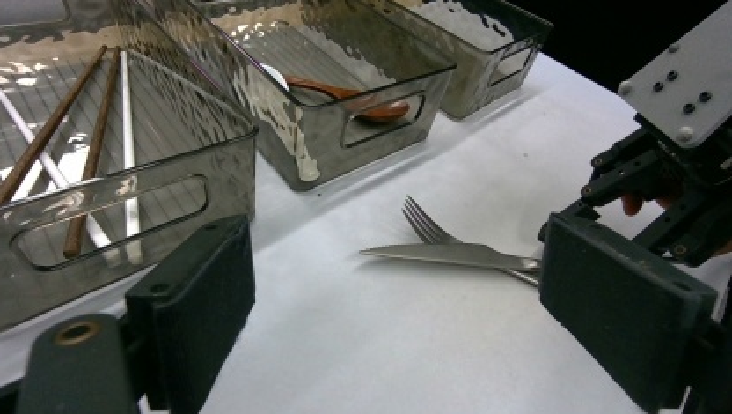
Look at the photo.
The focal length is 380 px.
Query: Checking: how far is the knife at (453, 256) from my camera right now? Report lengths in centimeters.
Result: Relative to the camera, the knife at (453, 256) sits at a depth of 26.4 centimeters.
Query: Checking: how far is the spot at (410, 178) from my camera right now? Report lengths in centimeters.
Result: Relative to the camera, the spot at (410, 178) sits at a depth of 32.5 centimeters.
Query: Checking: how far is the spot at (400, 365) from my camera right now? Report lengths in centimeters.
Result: Relative to the camera, the spot at (400, 365) sits at a depth of 21.6 centimeters.
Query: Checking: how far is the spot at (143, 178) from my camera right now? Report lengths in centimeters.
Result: Relative to the camera, the spot at (143, 178) sits at a depth of 17.9 centimeters.
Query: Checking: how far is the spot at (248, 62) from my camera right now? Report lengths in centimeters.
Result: Relative to the camera, the spot at (248, 62) sits at a depth of 26.2 centimeters.
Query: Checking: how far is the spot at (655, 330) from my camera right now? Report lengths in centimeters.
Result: Relative to the camera, the spot at (655, 330) sits at a depth of 6.6 centimeters.
